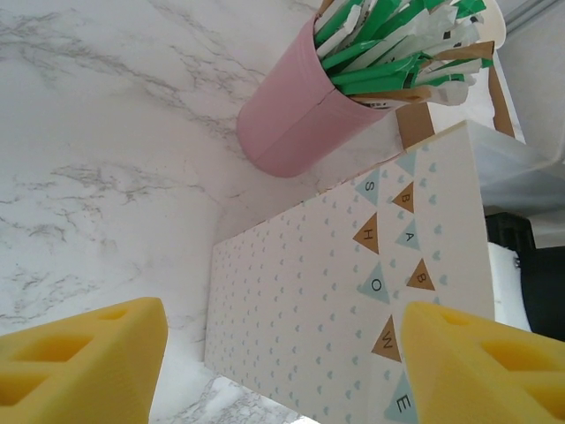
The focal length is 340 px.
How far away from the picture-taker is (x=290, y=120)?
12.12 inches

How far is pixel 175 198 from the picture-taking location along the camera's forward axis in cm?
33.8

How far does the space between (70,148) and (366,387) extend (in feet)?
1.002

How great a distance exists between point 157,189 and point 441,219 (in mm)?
275

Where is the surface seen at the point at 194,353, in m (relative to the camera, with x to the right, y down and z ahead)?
(-0.078, 0.129, 0.310)

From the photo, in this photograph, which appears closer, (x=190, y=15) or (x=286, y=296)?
(x=286, y=296)

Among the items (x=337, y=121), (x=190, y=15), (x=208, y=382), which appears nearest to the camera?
(x=337, y=121)

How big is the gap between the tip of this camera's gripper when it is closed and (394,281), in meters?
0.060

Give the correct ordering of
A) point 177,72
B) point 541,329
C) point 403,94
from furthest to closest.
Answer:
point 177,72
point 403,94
point 541,329

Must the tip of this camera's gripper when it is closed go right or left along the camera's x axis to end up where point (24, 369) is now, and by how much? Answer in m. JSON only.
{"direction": "left", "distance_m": 0.045}

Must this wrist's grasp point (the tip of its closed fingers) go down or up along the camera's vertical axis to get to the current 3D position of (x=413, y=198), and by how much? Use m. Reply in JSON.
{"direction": "up", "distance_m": 0.035}

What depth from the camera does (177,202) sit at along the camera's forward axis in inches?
13.27

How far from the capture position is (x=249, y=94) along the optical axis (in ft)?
1.344

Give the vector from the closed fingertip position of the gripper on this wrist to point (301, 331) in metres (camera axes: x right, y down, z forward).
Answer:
(0.010, 0.035, 0.089)

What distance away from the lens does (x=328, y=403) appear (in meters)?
0.154

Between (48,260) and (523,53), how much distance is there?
0.959 meters

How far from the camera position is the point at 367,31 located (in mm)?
231

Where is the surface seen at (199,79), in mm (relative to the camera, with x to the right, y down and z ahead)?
(-91, -147, 383)

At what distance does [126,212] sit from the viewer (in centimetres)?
31.3

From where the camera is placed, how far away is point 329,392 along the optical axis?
0.509 ft

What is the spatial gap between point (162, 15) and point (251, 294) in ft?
1.077

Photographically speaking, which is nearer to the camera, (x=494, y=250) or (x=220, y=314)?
(x=494, y=250)

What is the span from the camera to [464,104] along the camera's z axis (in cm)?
55.0

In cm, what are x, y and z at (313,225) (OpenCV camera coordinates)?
(1.8, 0.8, 19.3)

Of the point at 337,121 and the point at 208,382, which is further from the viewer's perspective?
the point at 208,382

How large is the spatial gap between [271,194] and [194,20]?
22.3 centimetres

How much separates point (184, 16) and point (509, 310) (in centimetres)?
42.0
